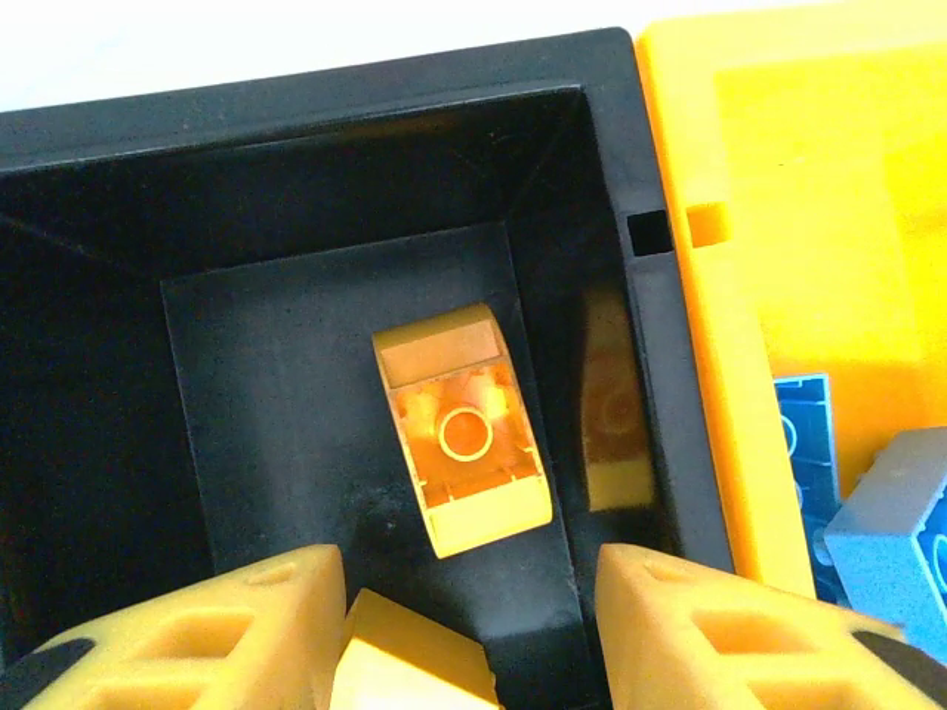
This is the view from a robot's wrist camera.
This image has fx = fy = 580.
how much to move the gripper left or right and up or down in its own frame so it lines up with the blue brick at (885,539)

Right 94 mm, then down 21 mm.

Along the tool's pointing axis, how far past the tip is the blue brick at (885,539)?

30 mm.

